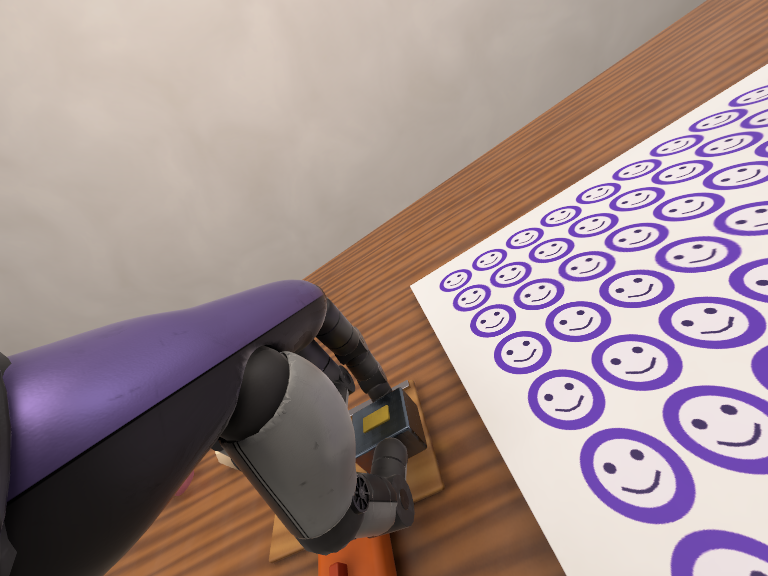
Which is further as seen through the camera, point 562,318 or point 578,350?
point 562,318

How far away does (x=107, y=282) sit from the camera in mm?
1382

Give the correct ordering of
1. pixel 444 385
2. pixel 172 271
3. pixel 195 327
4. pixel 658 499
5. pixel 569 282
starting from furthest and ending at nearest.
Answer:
pixel 172 271, pixel 444 385, pixel 569 282, pixel 658 499, pixel 195 327

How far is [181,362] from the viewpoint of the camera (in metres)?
0.089

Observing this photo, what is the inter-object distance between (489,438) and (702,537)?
0.158 metres

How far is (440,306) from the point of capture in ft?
1.340

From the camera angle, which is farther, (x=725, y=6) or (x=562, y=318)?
(x=725, y=6)

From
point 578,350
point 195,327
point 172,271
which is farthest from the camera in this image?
point 172,271

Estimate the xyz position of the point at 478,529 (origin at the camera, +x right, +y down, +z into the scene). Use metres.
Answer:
(0.081, 0.207, 0.245)

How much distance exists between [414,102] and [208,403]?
1.463 metres

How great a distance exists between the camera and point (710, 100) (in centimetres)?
43.9

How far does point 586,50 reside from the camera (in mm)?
1300

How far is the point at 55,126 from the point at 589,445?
5.770 feet

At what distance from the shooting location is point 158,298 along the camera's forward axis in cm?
147.5

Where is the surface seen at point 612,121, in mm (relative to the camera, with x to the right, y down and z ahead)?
(441, -322, 553)

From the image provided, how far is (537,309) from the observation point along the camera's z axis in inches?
12.19

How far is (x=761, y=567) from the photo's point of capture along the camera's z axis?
129 mm

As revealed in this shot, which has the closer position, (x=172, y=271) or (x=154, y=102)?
(x=154, y=102)

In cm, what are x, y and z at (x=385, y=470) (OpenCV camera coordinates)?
(0.1, 13.0, 20.4)

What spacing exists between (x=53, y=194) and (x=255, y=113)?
2.901ft

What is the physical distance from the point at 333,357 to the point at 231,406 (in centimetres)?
42.1

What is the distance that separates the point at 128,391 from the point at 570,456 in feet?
0.807

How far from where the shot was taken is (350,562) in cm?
25.3
